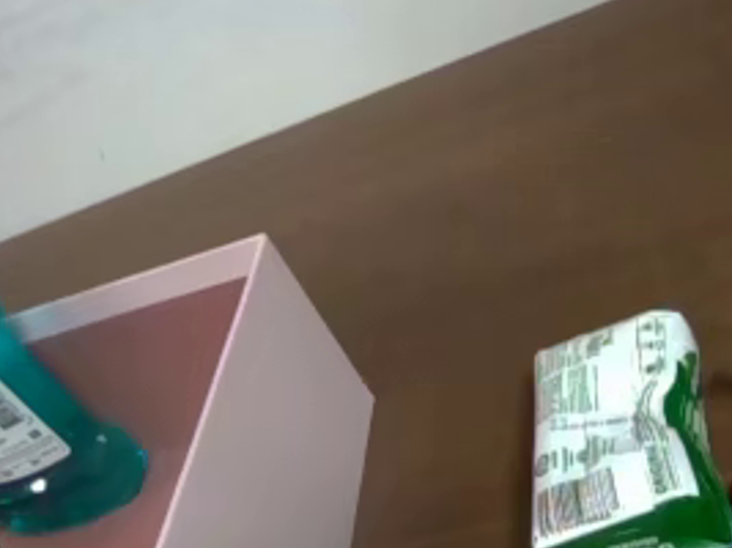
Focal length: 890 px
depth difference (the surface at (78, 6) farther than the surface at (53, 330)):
25 centimeters
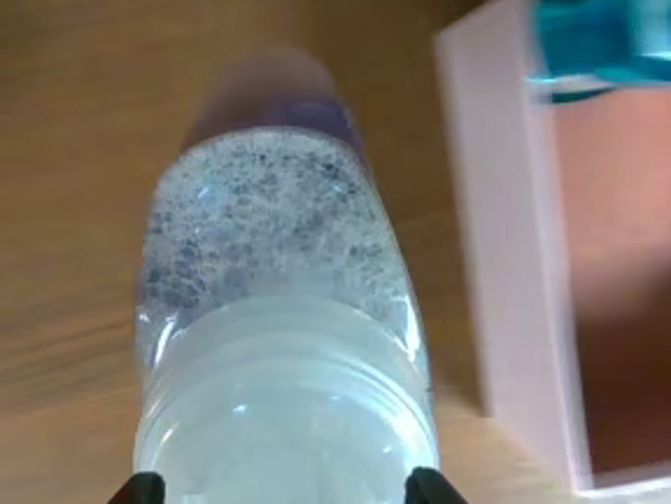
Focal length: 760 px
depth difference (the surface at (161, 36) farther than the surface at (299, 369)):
22 centimeters
